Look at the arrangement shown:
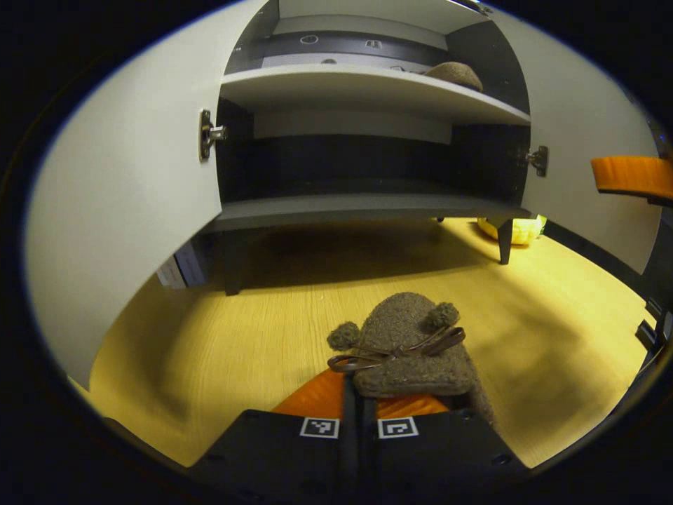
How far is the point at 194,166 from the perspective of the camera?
161 mm

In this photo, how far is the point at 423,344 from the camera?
0.352 feet

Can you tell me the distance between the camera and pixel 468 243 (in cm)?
43.1

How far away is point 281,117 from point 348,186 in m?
0.283

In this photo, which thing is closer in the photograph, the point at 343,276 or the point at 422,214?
the point at 422,214

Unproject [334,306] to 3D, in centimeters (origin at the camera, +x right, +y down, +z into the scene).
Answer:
(-0.4, 7.7, 27.2)

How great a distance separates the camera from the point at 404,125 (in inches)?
17.83

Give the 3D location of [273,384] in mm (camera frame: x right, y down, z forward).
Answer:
(-62, 136, 168)

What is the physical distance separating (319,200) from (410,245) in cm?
23.1

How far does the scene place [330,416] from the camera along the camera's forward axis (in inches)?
2.91

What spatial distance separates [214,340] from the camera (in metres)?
0.214

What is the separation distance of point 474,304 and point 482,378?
0.129 m

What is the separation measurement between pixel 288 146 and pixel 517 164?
479 millimetres

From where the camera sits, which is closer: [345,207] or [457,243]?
[345,207]

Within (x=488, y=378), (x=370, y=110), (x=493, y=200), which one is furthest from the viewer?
(x=370, y=110)

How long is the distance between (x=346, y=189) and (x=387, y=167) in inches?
9.01

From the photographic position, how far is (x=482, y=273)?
321 mm

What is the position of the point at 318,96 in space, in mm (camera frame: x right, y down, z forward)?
(-39, -301, 294)

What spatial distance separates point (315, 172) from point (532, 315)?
0.529 metres

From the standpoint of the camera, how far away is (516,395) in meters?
0.117

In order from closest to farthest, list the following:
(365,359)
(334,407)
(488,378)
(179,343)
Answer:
(334,407)
(365,359)
(488,378)
(179,343)

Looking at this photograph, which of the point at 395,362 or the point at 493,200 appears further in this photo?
the point at 493,200

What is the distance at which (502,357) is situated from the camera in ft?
0.548
